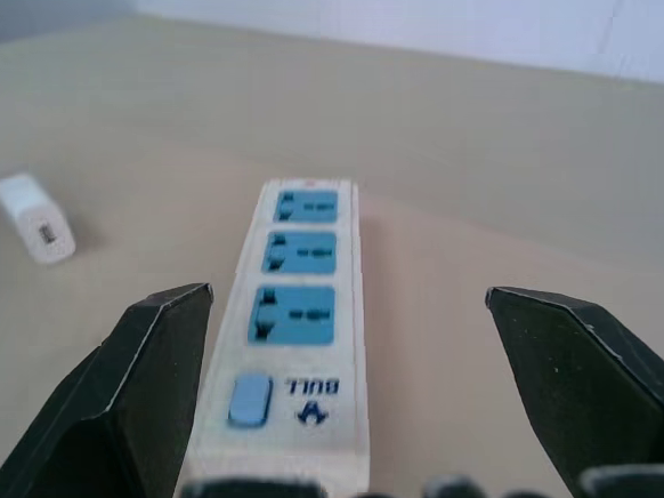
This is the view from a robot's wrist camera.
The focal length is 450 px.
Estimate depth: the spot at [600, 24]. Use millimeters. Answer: 515
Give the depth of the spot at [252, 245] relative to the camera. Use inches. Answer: 8.8
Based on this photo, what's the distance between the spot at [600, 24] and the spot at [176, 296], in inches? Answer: 23.7
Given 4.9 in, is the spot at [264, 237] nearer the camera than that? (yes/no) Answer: No.
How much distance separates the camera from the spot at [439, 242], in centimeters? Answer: 28.0
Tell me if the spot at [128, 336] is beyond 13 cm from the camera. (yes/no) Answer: No.
